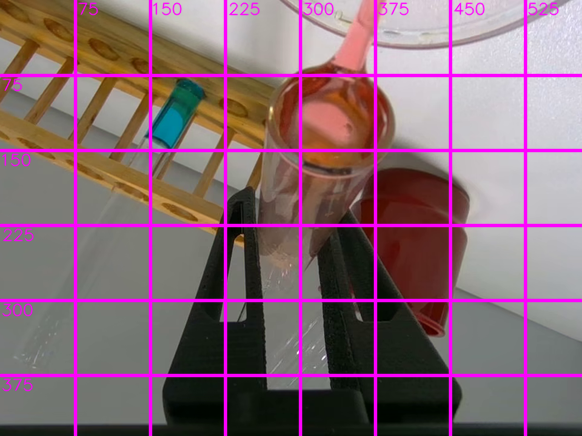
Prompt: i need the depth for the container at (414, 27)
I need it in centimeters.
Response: 11.2 cm

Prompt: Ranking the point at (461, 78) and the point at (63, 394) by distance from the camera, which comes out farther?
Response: the point at (63, 394)

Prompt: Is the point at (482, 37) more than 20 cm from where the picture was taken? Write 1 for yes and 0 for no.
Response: 0

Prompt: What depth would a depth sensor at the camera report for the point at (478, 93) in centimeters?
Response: 18.2 cm

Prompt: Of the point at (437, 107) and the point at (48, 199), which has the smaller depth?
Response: the point at (437, 107)

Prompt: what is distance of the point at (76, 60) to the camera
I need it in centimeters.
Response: 25.0 cm

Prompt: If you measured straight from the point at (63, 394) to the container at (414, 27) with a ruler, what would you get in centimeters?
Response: 42.6 cm

